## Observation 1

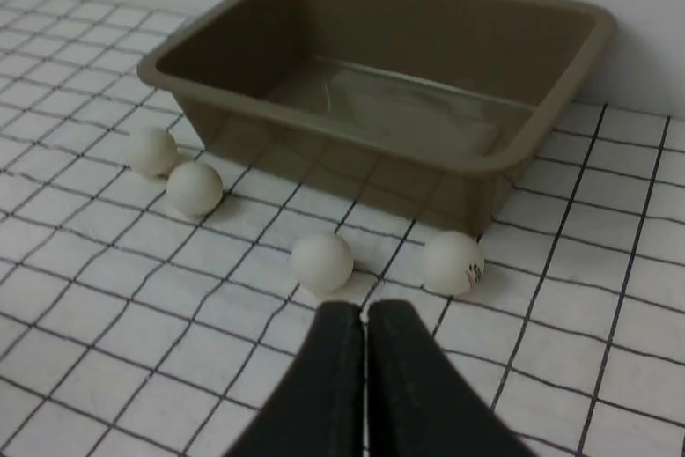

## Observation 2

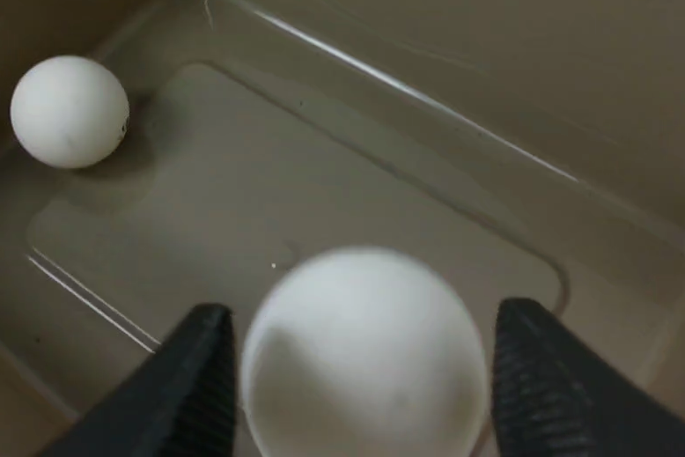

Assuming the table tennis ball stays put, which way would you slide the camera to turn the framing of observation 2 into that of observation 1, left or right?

Left.

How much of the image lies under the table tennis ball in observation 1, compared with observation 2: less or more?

Less.

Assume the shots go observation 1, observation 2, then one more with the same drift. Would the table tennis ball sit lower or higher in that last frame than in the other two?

Higher.

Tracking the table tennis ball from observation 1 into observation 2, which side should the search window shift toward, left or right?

Left.

